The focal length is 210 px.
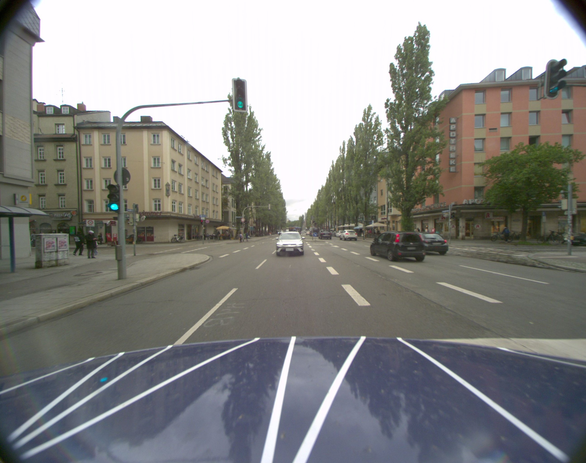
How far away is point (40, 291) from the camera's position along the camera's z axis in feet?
20.3

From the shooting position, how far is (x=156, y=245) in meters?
26.4

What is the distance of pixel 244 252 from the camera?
54.8 ft

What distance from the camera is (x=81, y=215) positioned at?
28.3m

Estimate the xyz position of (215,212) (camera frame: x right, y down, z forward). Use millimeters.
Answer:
(-17318, -4758, 45224)

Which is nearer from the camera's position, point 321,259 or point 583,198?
point 321,259

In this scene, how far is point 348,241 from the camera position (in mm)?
30331

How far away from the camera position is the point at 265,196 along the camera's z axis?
61138 millimetres

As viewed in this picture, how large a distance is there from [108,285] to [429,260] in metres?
12.0

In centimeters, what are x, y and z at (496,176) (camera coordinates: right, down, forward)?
(2307, -655, 2348)

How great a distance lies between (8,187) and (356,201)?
51.9 m

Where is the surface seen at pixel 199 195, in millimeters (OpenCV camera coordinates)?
(-17249, -6916, 37482)

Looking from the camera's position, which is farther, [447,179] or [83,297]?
[447,179]

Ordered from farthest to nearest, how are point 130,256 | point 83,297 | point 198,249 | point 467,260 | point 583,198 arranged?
point 583,198, point 198,249, point 130,256, point 467,260, point 83,297

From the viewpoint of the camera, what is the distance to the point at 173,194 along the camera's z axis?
1159 inches

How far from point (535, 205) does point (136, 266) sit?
33.9m

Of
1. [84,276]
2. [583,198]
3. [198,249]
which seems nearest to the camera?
[84,276]

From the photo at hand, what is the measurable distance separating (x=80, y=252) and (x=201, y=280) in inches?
584

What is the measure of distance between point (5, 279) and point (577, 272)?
70.7 feet

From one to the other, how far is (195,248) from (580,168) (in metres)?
44.6

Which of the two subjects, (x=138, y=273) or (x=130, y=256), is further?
(x=130, y=256)

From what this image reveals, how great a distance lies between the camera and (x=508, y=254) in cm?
1305

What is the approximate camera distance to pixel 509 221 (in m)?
24.9
